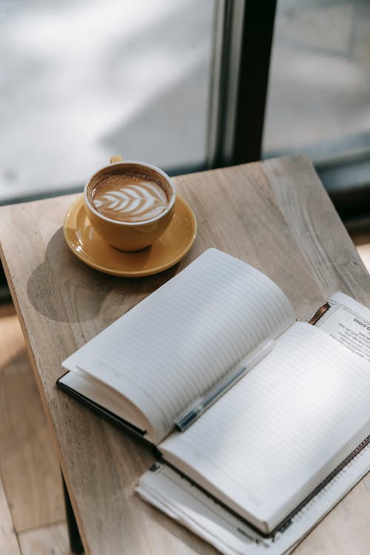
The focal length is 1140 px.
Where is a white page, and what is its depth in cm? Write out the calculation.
Location: (186, 335)
Edges: (108, 384), (272, 282)
Size in the image = √((272 - 108)² + (384 - 282)²) = 193 px
Real size ≈ 19.2 cm
Depth = focal length · real size / size in the image = 1140 · 19.2 / 193 = 113.4 cm
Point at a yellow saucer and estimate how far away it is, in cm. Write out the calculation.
Location: (129, 260)
Edges: (67, 243), (193, 242)
Size in the image = √((193 - 67)² + (243 - 242)²) = 126 px
Real size ≈ 14.0 cm
Depth = focal length · real size / size in the image = 1140 · 14.0 / 126 = 126.7 cm
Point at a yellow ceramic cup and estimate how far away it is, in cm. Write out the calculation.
Location: (128, 229)
Edges: (129, 251), (130, 160)
Size in the image = √((130 - 129)² + (251 - 160)²) = 91 px
Real size ≈ 9.7 cm
Depth = focal length · real size / size in the image = 1140 · 9.7 / 91 = 121.5 cm
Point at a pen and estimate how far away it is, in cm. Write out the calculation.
Location: (223, 385)
Edges: (176, 428), (273, 340)
Size in the image = √((273 - 176)² + (428 - 340)²) = 131 px
Real size ≈ 12.8 cm
Depth = focal length · real size / size in the image = 1140 · 12.8 / 131 = 111.4 cm
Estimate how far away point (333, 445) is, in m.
1.072
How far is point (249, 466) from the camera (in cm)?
105.3
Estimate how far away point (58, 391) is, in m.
1.153
